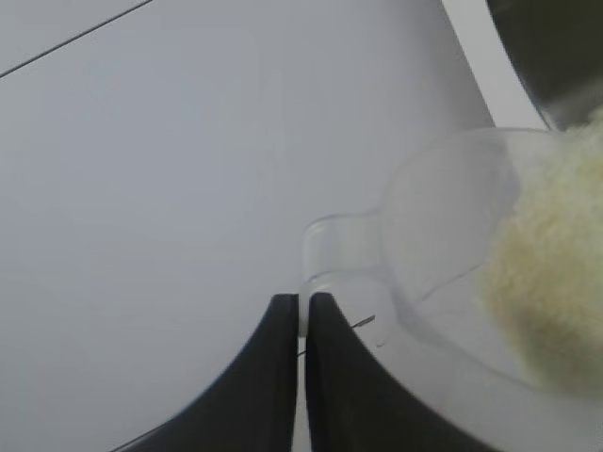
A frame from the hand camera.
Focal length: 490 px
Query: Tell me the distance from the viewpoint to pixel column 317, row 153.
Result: Somewhere near 17.3in.
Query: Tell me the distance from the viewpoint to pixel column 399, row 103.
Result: Somewhere near 17.7in.
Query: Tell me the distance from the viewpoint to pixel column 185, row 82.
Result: Somewhere near 16.2in.
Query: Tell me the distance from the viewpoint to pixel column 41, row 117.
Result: Somewhere near 15.9in.
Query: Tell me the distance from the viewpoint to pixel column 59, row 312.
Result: Somewhere near 16.8in.
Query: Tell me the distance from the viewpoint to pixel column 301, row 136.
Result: Somewhere near 17.1in.
